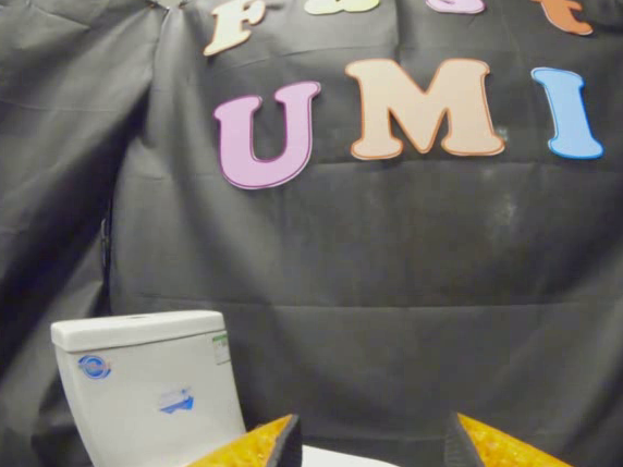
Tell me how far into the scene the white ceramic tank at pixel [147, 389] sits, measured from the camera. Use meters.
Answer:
Approximately 0.535 metres.
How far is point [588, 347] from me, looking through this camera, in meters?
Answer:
Approximately 0.600 metres.
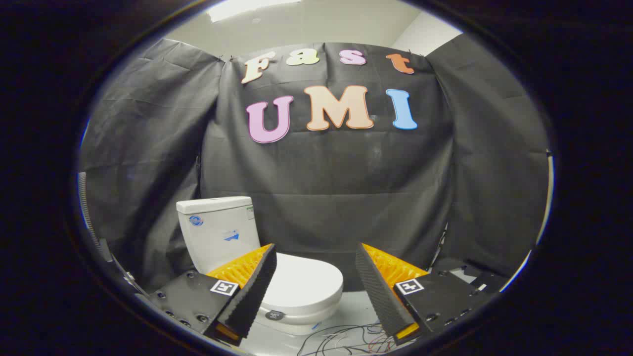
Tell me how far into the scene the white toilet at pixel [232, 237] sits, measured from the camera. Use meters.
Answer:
Approximately 0.596 metres.
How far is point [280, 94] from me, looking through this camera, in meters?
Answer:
Approximately 0.784 metres.
